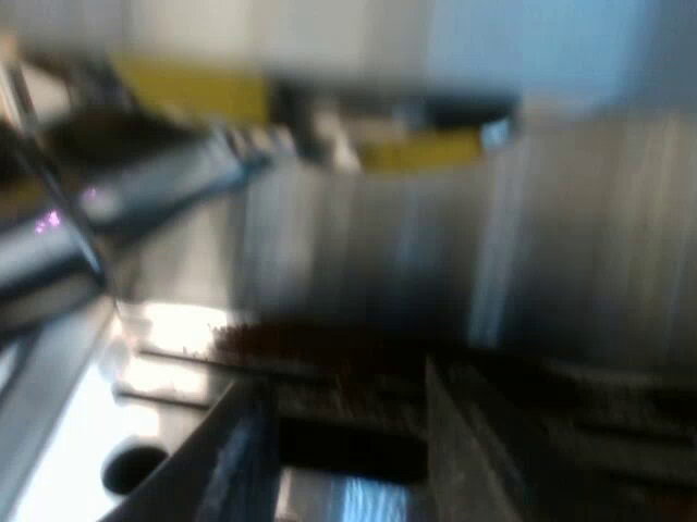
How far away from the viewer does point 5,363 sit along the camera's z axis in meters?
0.22

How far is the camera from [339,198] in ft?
0.60

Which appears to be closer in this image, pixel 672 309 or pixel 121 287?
pixel 672 309

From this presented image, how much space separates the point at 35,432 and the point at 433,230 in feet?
0.43

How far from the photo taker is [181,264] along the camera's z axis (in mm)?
212

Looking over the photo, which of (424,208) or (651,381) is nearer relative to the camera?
(424,208)

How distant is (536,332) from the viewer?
0.675 feet

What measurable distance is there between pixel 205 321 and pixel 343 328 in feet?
0.15

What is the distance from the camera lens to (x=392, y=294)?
205 millimetres

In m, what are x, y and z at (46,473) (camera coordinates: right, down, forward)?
(-0.088, 0.057, 0.189)

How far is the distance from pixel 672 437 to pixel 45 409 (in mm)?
190

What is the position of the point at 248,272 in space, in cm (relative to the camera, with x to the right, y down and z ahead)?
(-3.4, 0.0, 20.9)

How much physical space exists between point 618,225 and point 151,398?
0.476 ft

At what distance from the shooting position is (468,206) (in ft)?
0.59

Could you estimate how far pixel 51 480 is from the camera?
0.19 meters

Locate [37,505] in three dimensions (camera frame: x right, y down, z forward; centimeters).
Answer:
(-8.7, 6.3, 18.3)

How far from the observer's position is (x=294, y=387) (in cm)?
20.9

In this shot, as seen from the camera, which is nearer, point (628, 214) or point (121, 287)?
point (628, 214)

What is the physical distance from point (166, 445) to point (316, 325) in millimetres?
60

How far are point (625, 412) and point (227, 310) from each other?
0.13 meters

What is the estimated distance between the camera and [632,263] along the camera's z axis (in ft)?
0.60
